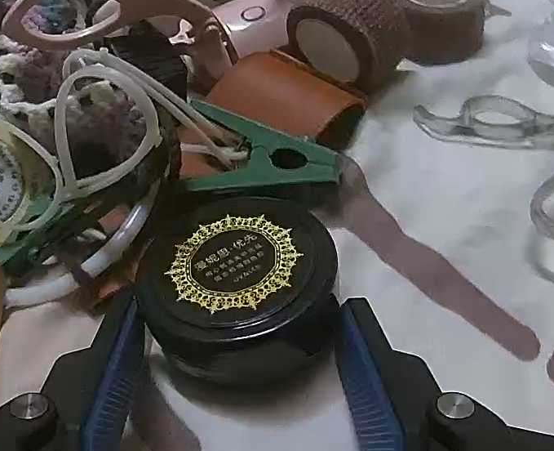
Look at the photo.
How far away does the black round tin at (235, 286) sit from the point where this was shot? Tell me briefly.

Somewhere near 4.4 in.

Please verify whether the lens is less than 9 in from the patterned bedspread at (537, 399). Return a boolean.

true

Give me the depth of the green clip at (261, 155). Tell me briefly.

Looks like 5.7 in.

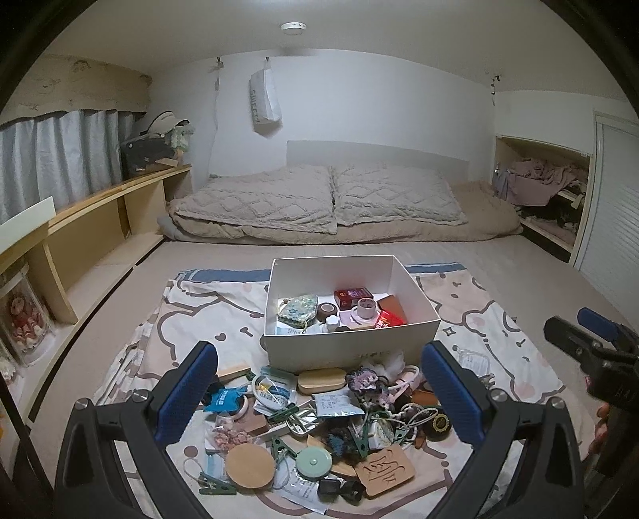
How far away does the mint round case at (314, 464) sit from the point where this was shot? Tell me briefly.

Somewhere near 9.9 in.

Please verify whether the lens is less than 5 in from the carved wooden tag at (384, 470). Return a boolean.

false

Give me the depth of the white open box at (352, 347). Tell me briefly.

Looks like 15.2 in.

